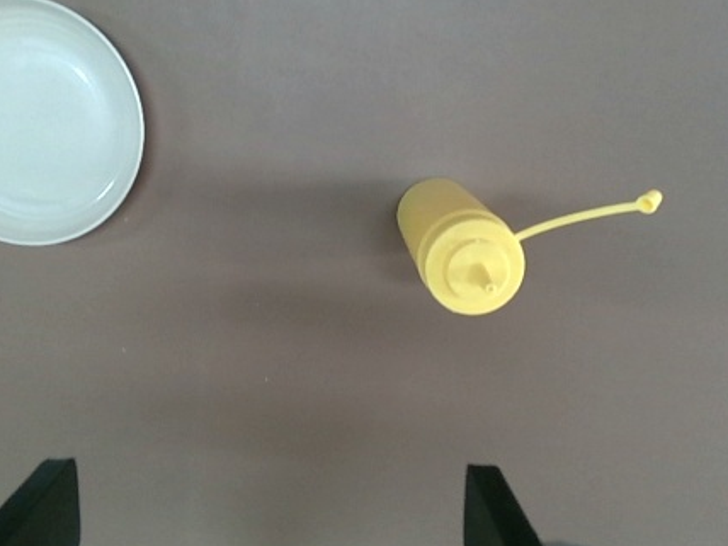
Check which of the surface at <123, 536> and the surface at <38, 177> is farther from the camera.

the surface at <123, 536>

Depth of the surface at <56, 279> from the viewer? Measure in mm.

567 mm

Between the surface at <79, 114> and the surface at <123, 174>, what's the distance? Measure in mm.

61 mm

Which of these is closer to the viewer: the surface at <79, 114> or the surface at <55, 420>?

the surface at <79, 114>

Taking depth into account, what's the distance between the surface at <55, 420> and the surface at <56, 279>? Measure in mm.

140 mm

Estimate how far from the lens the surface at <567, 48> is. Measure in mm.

534 mm

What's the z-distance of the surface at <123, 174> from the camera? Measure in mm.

526 mm

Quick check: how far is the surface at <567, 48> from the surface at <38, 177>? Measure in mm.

450 mm

